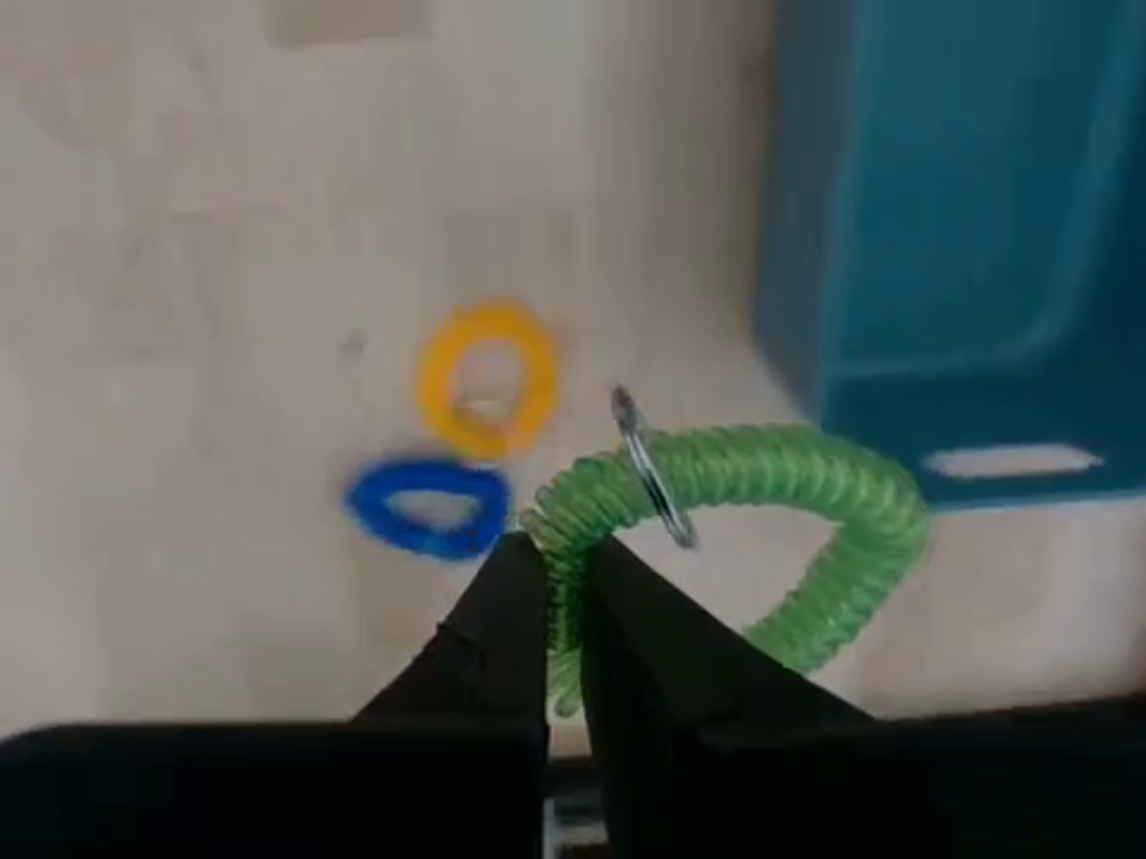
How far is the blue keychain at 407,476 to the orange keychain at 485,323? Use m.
Around 0.059 meters.
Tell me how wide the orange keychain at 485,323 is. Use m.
Around 0.051 meters.
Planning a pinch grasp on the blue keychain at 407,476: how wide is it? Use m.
Around 0.034 meters.
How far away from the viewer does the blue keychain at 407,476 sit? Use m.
Around 0.267 meters.
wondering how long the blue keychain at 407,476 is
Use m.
Around 0.056 meters.
